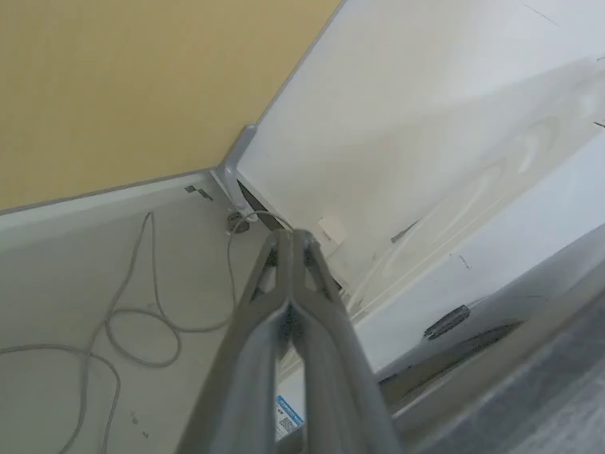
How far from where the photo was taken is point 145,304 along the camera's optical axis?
803mm

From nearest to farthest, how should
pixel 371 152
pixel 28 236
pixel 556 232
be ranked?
pixel 556 232 < pixel 28 236 < pixel 371 152

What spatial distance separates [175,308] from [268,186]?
1.601ft

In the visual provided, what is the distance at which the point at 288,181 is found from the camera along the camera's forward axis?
3.763 feet

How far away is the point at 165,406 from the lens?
27.24 inches

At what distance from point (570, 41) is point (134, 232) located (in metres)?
1.00

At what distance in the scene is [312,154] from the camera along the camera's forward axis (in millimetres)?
1086

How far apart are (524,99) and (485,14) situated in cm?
19.5

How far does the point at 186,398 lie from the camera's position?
72.3cm

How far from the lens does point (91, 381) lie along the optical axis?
2.124 feet

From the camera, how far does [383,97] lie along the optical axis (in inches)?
37.48

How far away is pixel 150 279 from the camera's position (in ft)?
2.79

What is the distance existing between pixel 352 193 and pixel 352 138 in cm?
14.7

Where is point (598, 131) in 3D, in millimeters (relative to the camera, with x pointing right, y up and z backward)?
(281, 91, -363)

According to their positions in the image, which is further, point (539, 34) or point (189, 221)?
point (189, 221)

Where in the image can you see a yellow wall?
(29, 61)

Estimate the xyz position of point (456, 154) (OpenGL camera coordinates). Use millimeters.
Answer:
(358, 168, -905)

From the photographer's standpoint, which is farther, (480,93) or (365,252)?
(365,252)
